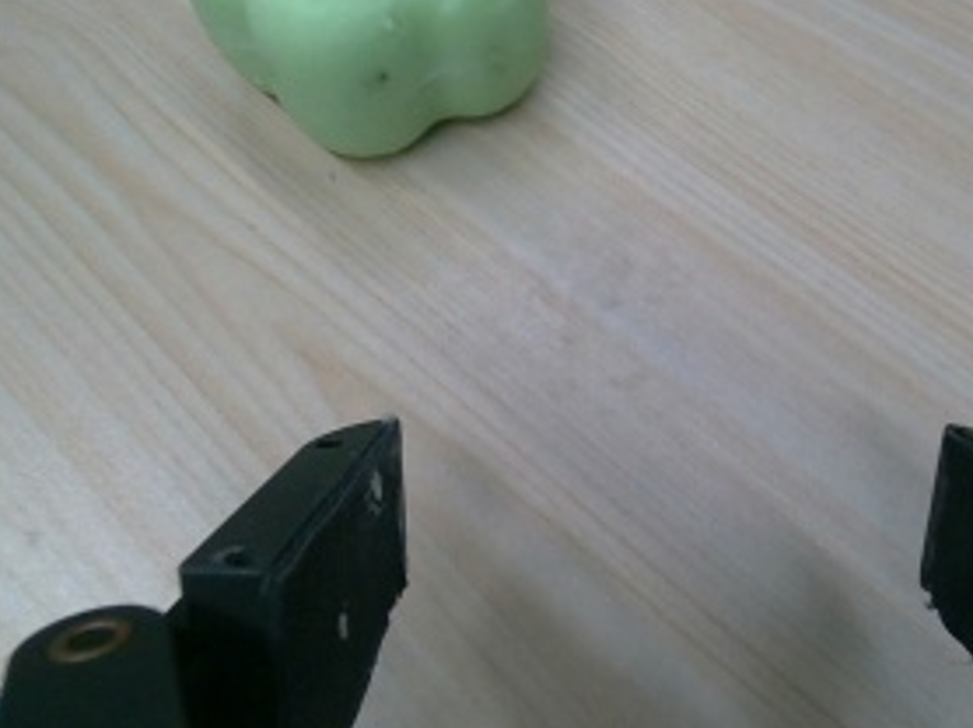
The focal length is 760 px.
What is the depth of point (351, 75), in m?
0.124
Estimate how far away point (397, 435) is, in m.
0.092
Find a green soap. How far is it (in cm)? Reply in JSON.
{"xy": [376, 61], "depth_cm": 12.4}
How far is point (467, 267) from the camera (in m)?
0.141
